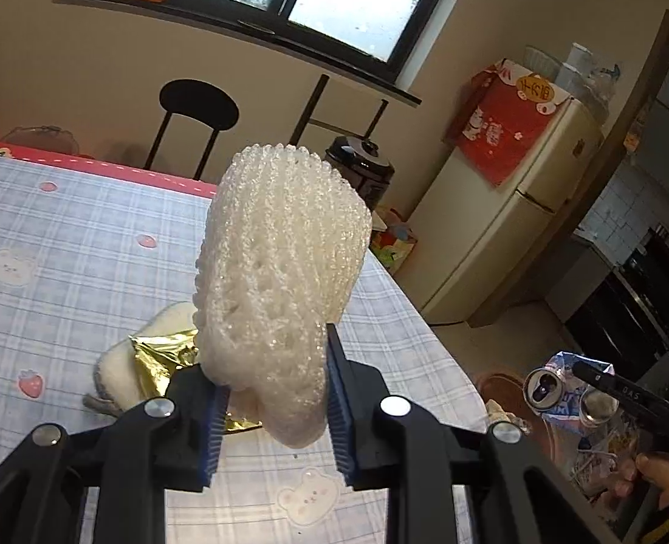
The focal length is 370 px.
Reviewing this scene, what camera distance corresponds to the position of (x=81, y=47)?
841 mm

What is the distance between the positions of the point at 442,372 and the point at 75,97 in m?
1.340

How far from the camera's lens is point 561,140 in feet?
4.326

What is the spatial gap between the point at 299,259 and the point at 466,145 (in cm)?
181.9

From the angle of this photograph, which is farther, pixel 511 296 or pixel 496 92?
pixel 511 296

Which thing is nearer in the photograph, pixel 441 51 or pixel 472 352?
pixel 441 51

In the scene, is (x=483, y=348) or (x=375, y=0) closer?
(x=375, y=0)

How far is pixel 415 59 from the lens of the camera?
154.5cm

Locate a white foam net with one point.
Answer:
[282,282]

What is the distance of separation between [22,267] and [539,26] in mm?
2419

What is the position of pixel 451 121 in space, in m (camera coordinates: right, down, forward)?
(0.645, -0.777, 1.816)

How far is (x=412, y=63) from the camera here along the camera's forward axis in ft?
5.126

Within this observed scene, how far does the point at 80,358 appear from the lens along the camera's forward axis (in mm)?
291

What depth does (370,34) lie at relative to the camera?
146.0 cm

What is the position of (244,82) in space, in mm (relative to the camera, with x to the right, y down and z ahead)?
(-318, -707, 1239)

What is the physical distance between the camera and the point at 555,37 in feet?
5.421

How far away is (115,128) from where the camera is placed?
43.77 inches

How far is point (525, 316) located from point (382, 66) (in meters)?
2.235
